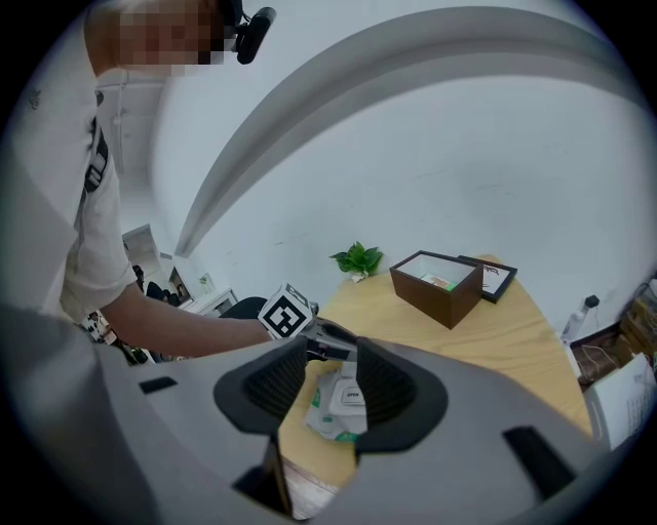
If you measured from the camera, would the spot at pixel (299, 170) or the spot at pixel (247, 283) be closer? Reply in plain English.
Closer: the spot at pixel (299, 170)

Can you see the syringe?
no

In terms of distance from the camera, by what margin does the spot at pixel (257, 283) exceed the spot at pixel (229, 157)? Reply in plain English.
My estimate is 531 mm.

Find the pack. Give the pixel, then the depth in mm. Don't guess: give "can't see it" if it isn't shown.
(345, 402), 201 mm

